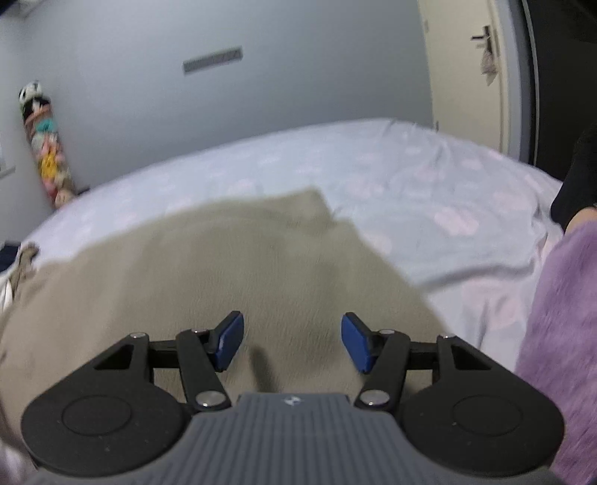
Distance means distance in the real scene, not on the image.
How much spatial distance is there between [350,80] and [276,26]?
0.705 metres

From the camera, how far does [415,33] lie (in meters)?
1.661

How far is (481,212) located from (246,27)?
2033mm

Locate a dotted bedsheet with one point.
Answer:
(430, 178)

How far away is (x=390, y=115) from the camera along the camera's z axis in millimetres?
2000

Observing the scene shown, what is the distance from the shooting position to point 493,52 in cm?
112.5

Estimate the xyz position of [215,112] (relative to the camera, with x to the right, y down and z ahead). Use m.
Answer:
(-0.593, -1.013, 1.778)

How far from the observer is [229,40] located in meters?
1.539

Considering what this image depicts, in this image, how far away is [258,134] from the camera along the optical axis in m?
1.909

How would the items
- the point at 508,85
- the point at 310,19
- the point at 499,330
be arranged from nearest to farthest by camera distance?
the point at 499,330 < the point at 508,85 < the point at 310,19

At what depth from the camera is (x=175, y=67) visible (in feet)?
5.096

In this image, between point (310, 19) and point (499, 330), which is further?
point (310, 19)

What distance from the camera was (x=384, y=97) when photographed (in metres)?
1.915

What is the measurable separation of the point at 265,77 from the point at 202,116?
0.541 metres

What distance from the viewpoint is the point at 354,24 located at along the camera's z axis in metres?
1.593

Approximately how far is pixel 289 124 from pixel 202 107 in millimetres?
664

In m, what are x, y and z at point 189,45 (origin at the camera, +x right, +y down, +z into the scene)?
(-0.778, -1.492, 1.491)
